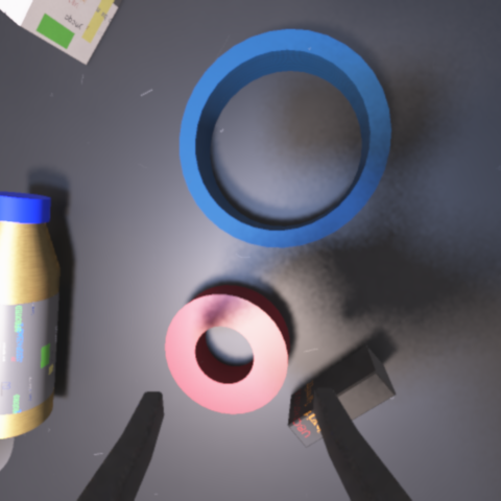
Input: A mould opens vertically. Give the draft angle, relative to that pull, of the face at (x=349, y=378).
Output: about 0 deg
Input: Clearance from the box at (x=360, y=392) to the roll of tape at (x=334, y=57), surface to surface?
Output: about 6.3 centimeters
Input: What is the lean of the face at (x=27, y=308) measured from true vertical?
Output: about 31 deg
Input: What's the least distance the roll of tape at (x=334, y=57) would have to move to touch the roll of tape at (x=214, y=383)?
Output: about 2.9 centimeters
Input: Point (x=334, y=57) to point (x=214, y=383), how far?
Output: about 16.3 centimeters
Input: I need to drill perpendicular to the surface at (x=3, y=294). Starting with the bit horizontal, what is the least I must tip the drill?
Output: about 61 deg
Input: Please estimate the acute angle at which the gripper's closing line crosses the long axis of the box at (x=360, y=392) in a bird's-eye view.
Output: about 40 deg
